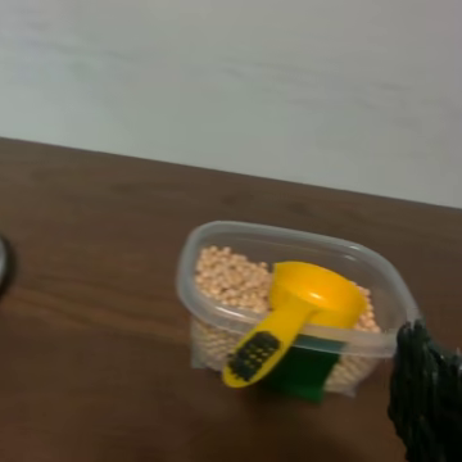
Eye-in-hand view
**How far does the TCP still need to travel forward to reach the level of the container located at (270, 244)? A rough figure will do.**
24 centimetres.

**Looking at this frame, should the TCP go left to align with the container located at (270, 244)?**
Nope.

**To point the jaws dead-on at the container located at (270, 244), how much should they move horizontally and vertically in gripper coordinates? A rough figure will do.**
Right by 8 centimetres; down by 8 centimetres.

